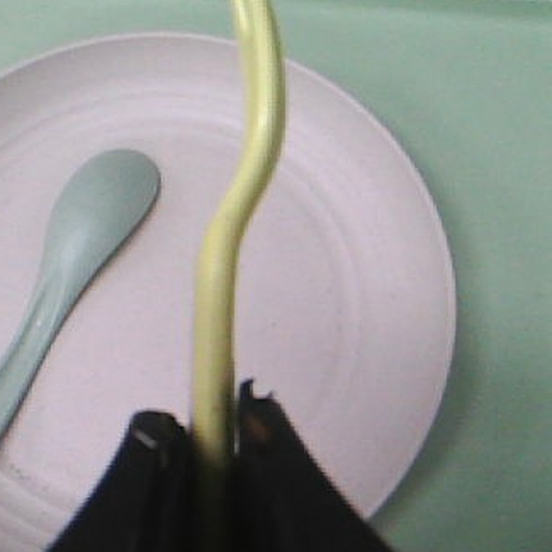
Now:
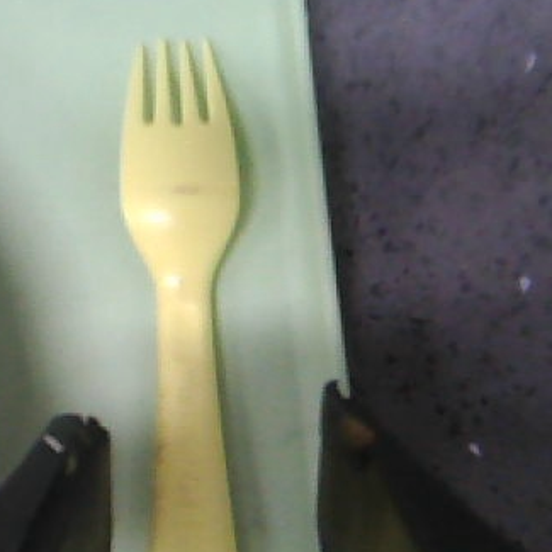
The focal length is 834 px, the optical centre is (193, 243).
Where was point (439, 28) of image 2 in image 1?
out of view
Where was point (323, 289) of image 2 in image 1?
out of view
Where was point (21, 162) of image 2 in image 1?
[451, 182]
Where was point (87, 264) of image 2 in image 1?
[482, 241]
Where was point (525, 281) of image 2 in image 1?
out of view
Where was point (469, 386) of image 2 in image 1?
out of view
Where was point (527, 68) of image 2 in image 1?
out of view
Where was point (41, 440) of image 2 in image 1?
on the gripper
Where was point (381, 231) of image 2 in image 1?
out of view
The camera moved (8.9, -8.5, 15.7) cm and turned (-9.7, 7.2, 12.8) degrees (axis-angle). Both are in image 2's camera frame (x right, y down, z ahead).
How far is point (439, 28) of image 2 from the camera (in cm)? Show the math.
Same point in image 1: out of view, so can't triangulate
Depth by eye ≈ 20.0 cm
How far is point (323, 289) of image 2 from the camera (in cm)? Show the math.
Same point in image 1: out of view, so can't triangulate
Depth by eye ≈ 18.0 cm
